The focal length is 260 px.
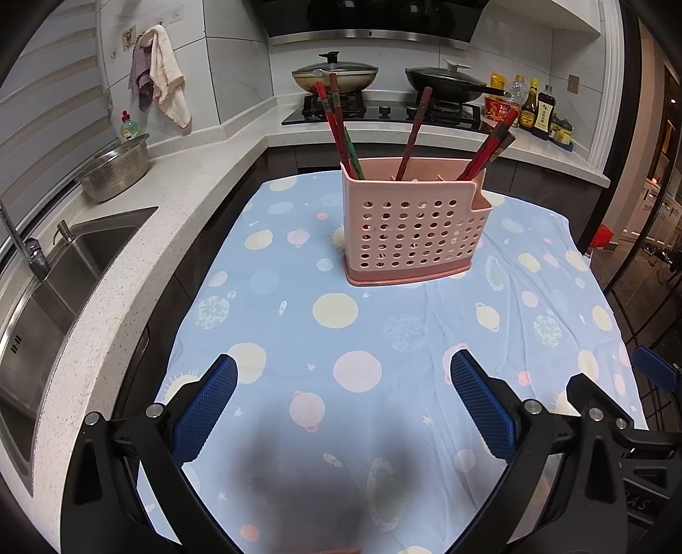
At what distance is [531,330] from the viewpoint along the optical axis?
0.897 feet

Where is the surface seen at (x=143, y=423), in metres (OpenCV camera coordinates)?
(-0.061, 0.045, 0.054)

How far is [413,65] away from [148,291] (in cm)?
130.6

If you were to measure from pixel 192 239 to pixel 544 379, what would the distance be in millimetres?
546

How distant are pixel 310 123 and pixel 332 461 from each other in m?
0.84

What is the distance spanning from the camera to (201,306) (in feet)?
1.03

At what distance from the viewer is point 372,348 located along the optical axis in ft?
0.90

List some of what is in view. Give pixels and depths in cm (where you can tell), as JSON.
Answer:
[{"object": "pink perforated utensil holder", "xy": [411, 222], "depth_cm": 27.1}, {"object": "blue planet-print tablecloth", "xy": [362, 341], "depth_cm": 28.1}, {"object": "metal colander", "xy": [115, 171]}, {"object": "sink", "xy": [51, 290]}]

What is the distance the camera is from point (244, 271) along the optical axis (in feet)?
1.17

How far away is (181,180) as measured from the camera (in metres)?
0.49

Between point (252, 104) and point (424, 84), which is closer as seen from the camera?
point (424, 84)

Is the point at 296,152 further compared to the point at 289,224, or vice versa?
the point at 296,152

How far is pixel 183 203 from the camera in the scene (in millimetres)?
405

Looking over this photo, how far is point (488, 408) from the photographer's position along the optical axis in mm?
73

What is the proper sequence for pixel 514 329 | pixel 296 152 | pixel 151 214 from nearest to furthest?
pixel 514 329 < pixel 151 214 < pixel 296 152

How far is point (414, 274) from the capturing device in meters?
0.33

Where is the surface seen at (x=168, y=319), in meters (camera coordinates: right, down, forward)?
(-0.256, 0.064, 0.324)

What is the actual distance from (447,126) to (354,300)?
71.6cm
